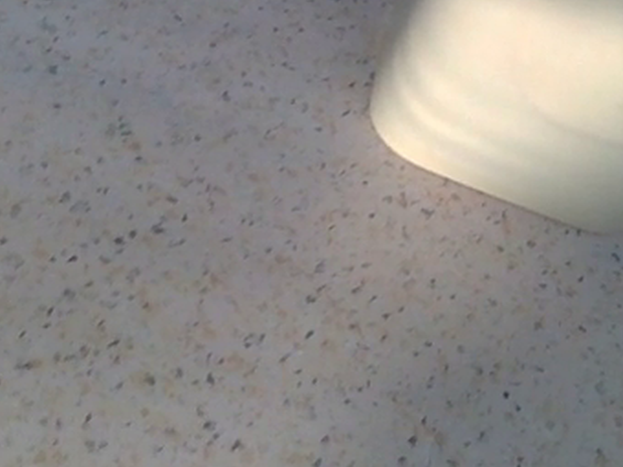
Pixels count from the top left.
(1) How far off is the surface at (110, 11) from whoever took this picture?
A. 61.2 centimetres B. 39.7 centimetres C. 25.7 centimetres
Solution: C
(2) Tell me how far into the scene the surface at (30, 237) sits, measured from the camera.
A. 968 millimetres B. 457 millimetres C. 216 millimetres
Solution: C
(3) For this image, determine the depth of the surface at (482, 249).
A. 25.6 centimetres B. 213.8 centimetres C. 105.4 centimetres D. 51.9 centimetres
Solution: A
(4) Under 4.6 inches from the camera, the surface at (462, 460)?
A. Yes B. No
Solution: B
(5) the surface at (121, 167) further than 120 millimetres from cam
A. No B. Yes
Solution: B
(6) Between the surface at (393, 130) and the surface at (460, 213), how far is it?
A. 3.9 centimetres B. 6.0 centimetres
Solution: A
